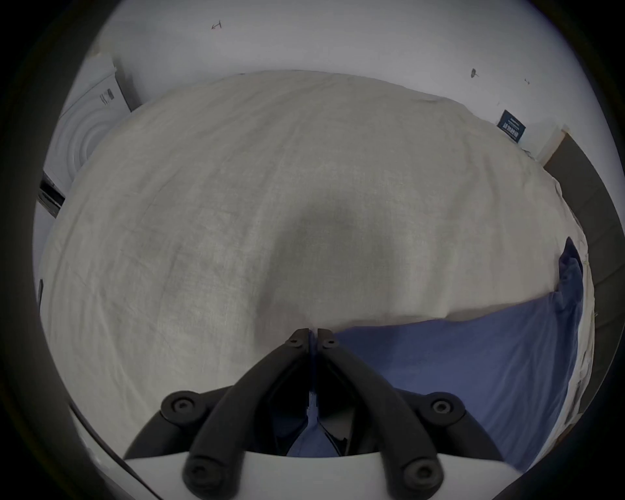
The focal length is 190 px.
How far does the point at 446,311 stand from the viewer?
11.5 centimetres

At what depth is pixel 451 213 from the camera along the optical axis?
15.4cm

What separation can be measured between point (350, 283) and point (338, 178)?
9.9cm

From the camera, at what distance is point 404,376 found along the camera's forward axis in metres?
0.10

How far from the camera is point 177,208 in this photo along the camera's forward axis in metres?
0.15

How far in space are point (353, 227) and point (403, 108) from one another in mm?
333

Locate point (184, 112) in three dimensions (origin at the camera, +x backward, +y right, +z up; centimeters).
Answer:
(-27.4, -29.6, 31.9)

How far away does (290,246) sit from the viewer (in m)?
0.13

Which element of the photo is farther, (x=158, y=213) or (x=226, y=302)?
(x=158, y=213)

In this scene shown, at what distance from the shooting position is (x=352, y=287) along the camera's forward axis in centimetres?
12.3

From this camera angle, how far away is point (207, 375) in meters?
0.10

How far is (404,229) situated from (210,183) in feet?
0.62

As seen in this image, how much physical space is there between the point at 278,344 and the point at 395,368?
8.0 cm

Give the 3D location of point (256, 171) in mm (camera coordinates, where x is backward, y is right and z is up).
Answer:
(-167, -56, 78)

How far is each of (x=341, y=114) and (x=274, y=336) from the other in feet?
0.98

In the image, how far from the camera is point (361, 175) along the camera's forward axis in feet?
0.55

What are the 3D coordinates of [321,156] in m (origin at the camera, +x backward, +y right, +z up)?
(-0.178, 0.009, 0.099)

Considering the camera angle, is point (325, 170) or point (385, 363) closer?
point (385, 363)

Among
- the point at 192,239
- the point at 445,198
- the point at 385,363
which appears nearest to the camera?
the point at 385,363

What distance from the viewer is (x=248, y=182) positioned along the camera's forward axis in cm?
16.0

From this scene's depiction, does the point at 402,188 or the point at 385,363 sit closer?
the point at 385,363

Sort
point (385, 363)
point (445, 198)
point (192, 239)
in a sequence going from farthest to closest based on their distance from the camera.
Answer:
point (445, 198), point (192, 239), point (385, 363)

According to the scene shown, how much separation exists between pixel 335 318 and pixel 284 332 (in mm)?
34
